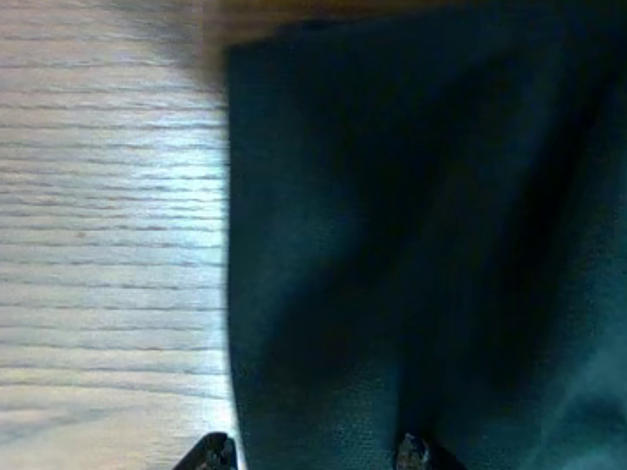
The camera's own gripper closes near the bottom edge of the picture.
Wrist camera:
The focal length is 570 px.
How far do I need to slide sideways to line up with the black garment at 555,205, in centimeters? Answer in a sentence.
Seen from the wrist camera, the black garment at 555,205 is offset from the fingertips by 4.7 centimeters right.
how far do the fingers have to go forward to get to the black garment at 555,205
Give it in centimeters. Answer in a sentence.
The forward offset of the black garment at 555,205 from the gripper's fingertips along the approach axis is 3.5 centimeters.
